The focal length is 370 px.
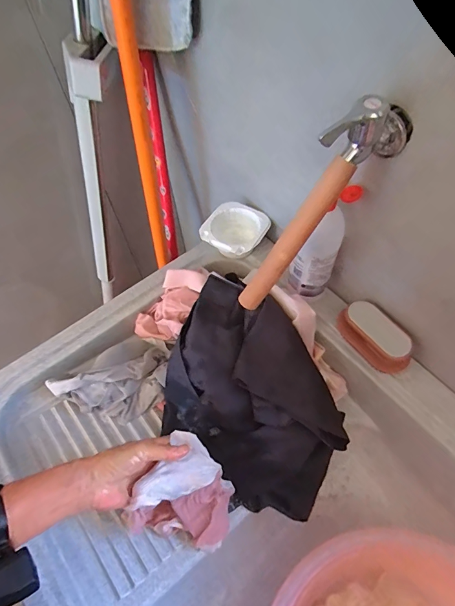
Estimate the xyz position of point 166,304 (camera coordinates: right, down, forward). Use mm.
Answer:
(-97, 3, 589)

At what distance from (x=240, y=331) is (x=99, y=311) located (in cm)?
23.5

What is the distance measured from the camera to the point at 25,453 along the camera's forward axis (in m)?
0.524

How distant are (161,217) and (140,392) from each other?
1.228ft

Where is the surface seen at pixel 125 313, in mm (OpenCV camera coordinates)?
(-168, 17, 606)

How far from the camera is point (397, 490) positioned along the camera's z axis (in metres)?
0.618

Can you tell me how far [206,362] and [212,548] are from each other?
232 mm

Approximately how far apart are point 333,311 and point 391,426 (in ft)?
0.650

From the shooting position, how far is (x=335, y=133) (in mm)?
307

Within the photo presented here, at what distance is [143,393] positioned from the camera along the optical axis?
22.28 inches

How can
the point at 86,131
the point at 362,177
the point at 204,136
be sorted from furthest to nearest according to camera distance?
the point at 204,136
the point at 86,131
the point at 362,177

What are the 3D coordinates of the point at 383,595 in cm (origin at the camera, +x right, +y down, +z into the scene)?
(21.2, 39.6, 50.1)

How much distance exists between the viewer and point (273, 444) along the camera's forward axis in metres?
0.490

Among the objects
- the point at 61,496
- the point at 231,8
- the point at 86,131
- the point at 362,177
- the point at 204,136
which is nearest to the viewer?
the point at 61,496

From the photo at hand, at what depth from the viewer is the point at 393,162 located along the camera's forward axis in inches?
14.86

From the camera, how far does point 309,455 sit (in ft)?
1.696

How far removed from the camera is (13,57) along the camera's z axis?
63.9cm

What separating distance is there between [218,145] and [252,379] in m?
0.435

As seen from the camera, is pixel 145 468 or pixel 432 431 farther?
pixel 432 431

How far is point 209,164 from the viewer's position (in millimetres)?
715

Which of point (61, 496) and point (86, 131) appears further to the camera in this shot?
point (86, 131)

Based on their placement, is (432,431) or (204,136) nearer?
(432,431)

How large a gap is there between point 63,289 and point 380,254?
874 mm
